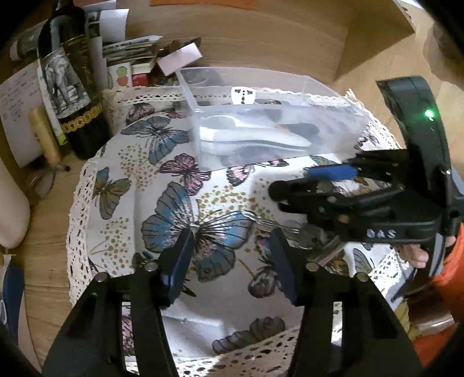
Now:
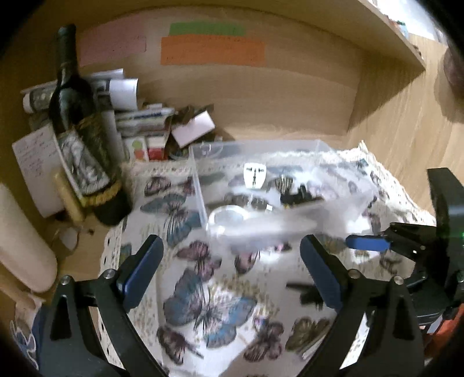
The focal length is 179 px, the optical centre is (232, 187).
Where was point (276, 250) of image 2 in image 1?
[271, 165]
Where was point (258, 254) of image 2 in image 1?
[252, 168]
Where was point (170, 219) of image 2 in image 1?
[153, 139]
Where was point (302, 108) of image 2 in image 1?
[289, 51]
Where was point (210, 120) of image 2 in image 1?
[197, 50]
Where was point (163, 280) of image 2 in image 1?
[142, 198]
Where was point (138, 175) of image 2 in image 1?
[120, 102]
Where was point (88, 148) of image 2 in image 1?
[73, 65]
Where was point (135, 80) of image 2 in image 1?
[126, 9]
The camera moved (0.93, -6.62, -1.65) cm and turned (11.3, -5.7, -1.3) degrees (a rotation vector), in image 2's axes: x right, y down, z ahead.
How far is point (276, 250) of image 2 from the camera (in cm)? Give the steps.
In image 1: (271, 165)
Lens distortion: too large to triangulate
Depth by eye ≈ 21.3 cm
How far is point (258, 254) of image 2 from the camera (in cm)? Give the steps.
In image 1: (252, 168)
Lens distortion: too large to triangulate
Depth by eye ≈ 20.7 cm
